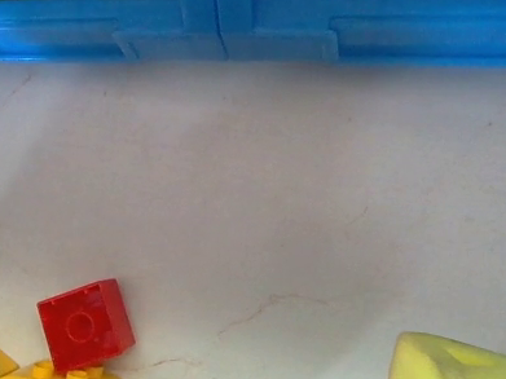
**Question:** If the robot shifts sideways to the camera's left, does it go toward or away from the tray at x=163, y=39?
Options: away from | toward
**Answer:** toward

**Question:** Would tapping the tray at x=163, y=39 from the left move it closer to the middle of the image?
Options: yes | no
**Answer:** yes

